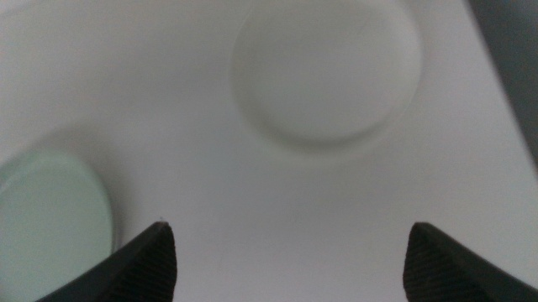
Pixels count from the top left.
| left-right and up-down from the gripper's centerline to the white bowl at (326, 71) (cm) | right by 5.1, up by 1.1 |
| left/right shift for the mint bowl at (50, 219) (cm) | left by 25.6 |
| gripper advance needed to reach the white bowl at (326, 71) (cm) | 29.4 |
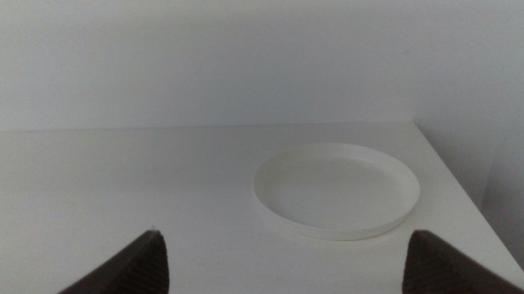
| left/right shift for the white bowl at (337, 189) (cm) | right by 7.6 |
| gripper advance needed to reach the white bowl (cm) | 32.1 |
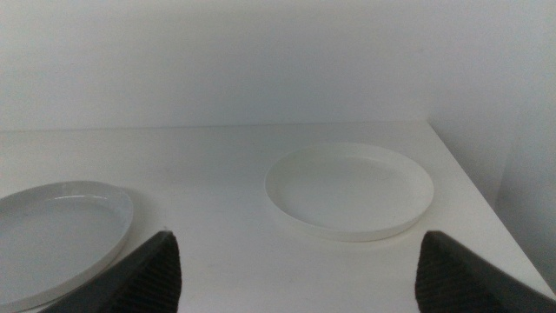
| left/right shift for the white bowl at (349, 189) (cm) | right by 7.6 |
| gripper advance needed to reach the white bowl (cm) | 32.0 |
